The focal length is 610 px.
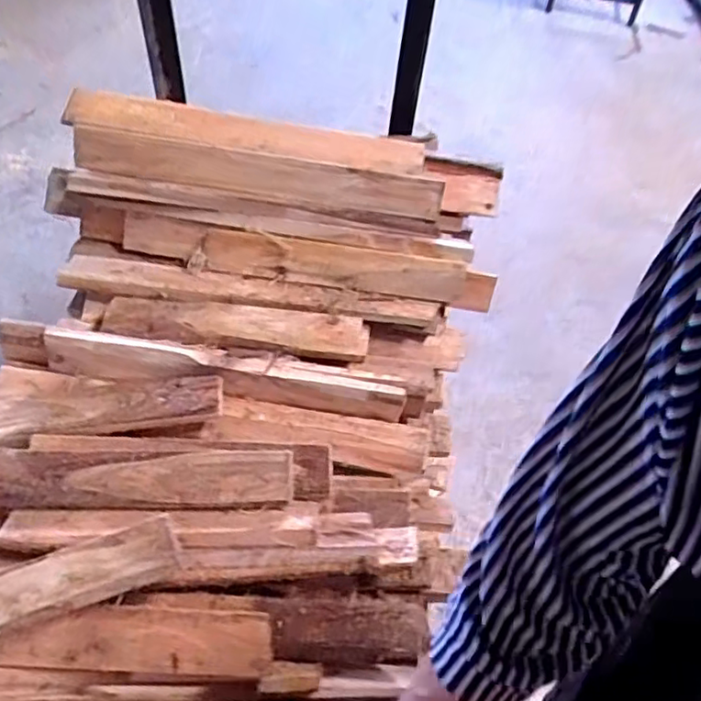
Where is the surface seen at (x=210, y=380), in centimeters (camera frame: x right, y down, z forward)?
(-15.7, 3.3, 68.1)

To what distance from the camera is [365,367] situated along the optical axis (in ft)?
2.485

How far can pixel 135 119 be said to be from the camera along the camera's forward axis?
82.5cm

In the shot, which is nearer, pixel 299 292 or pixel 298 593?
pixel 298 593

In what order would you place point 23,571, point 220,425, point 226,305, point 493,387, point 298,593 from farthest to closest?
point 493,387 > point 226,305 > point 220,425 > point 298,593 > point 23,571

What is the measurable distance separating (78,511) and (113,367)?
0.174 m

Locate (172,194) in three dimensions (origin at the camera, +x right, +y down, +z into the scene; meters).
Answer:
(-0.231, -0.203, 0.789)

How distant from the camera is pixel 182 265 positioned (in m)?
0.829

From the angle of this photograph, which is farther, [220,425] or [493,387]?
[493,387]

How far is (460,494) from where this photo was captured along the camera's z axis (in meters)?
1.375

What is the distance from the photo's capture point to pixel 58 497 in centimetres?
60.1

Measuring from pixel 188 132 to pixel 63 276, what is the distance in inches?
10.08

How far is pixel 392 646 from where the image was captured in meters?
0.586

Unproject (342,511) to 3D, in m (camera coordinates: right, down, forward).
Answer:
(-0.009, 0.176, 0.662)

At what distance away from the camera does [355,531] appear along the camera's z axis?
617mm

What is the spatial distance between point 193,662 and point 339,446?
259 mm

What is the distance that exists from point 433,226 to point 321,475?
403mm

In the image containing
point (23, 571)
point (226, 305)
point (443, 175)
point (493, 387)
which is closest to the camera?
point (23, 571)

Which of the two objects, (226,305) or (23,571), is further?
(226,305)

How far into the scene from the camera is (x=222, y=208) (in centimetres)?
80.3

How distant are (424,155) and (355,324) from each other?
0.279 m

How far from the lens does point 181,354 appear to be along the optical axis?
696mm

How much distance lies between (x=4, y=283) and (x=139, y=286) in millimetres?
1061
